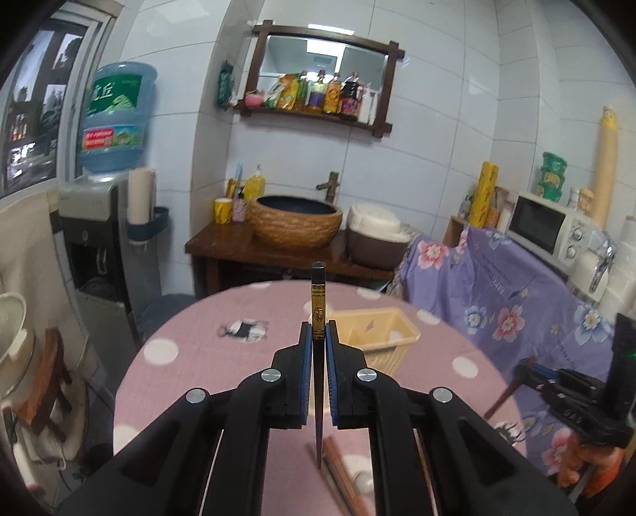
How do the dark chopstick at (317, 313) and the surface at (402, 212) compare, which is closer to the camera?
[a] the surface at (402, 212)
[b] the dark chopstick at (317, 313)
[b]

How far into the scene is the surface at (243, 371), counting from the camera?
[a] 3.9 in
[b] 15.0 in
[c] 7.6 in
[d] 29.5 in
[b]

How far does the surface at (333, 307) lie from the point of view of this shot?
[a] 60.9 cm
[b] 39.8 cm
[a]

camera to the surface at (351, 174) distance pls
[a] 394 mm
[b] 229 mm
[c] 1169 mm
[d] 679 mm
[c]

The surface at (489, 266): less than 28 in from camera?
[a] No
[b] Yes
[a]

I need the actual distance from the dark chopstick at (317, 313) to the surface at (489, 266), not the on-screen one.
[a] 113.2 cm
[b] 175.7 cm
[a]

